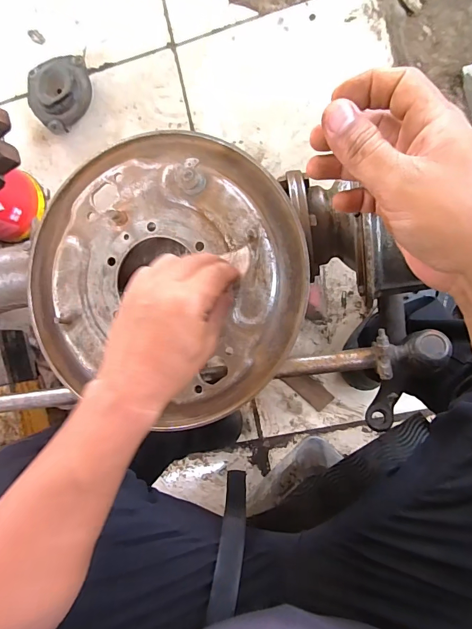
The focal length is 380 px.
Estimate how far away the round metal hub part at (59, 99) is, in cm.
75.9
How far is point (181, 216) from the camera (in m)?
0.38
